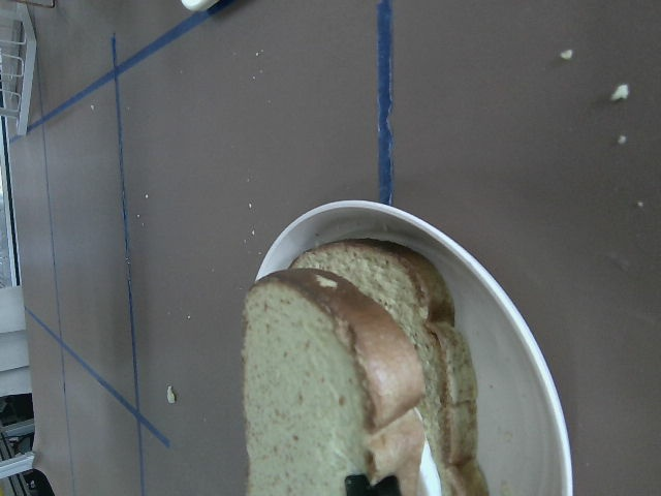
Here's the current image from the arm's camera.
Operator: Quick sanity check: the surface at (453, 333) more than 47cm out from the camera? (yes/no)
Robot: no
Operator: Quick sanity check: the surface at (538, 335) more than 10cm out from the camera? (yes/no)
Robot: yes
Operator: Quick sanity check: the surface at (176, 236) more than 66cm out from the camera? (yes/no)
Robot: no
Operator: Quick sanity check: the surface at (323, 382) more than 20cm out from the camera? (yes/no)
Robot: no
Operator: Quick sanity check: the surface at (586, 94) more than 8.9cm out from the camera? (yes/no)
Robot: yes
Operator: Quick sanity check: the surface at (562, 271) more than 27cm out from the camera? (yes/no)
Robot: no
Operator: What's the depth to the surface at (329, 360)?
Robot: Somewhere near 15cm.
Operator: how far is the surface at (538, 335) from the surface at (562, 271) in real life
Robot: I get 3cm.
